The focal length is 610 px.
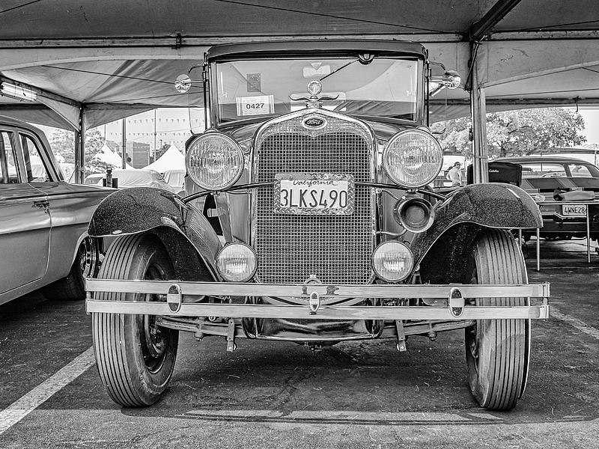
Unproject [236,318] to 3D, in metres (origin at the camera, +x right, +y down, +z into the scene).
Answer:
(-0.31, 0.45, 2.98)

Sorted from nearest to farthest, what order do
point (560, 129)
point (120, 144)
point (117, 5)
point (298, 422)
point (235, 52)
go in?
1. point (298, 422)
2. point (235, 52)
3. point (117, 5)
4. point (560, 129)
5. point (120, 144)

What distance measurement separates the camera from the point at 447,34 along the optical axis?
8.62 meters

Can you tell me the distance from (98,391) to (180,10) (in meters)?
5.89

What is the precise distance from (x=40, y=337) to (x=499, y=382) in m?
3.38

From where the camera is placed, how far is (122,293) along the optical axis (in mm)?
2870

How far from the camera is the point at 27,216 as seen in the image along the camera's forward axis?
14.9 ft

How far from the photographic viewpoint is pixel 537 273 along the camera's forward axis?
25.6ft

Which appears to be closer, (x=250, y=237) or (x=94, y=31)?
(x=250, y=237)

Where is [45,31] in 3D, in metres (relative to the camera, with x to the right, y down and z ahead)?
(-3.52, -2.67, 8.58)

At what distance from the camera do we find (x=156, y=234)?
3113 millimetres

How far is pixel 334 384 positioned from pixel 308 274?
0.74 m

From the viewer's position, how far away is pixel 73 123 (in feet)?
41.5

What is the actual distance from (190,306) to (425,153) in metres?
1.31

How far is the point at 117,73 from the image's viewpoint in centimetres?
1062

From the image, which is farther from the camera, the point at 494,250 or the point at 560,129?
the point at 560,129

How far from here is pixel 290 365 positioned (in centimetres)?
371

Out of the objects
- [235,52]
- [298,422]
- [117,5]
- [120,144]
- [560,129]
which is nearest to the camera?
[298,422]

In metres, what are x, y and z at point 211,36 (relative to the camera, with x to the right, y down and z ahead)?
(-1.25, -2.68, 8.77)

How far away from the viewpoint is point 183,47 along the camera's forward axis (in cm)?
875

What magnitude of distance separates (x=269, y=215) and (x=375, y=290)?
733mm

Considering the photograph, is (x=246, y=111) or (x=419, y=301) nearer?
(x=419, y=301)

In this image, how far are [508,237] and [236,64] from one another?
212 cm
